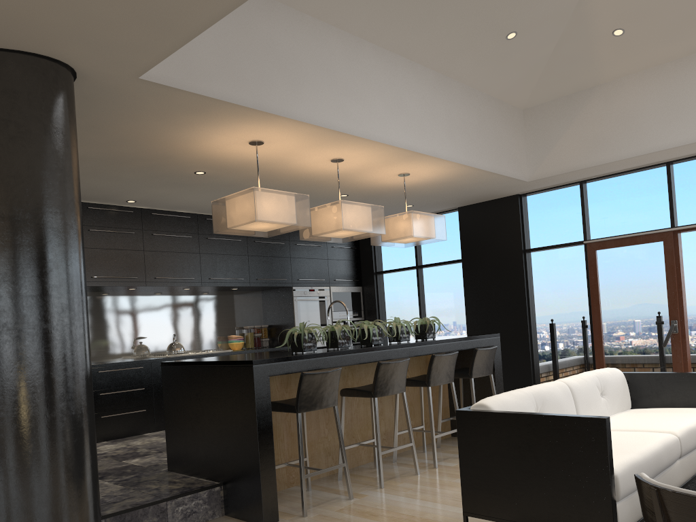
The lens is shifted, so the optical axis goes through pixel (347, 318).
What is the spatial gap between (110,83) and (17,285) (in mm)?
1321

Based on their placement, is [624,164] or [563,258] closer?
[624,164]

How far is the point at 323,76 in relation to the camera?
14.8 ft

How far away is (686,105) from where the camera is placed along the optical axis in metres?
5.64

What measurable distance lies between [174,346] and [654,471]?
5.41 metres

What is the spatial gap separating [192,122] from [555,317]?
491 centimetres

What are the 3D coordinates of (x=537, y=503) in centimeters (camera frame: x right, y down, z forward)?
(93, 92, 296)

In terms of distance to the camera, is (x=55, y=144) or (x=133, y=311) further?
(x=133, y=311)

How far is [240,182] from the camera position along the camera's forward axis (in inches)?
233

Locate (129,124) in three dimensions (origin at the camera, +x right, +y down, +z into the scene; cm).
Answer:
(-151, -134, 414)

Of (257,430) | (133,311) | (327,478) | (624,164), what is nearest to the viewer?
(257,430)

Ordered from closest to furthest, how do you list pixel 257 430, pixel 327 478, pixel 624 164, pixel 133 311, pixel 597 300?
1. pixel 257 430
2. pixel 327 478
3. pixel 624 164
4. pixel 597 300
5. pixel 133 311

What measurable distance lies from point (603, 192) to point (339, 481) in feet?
14.7

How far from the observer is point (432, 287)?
27.8 feet

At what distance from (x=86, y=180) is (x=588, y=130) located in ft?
16.5

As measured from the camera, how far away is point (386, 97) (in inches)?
198

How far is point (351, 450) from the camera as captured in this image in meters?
5.28

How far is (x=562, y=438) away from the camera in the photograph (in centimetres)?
286

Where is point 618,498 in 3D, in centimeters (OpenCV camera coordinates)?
(123, 82, 274)

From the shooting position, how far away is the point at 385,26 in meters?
4.78

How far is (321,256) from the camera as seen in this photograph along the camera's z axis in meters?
8.68

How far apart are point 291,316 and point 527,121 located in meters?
3.86

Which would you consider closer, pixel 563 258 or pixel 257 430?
pixel 257 430
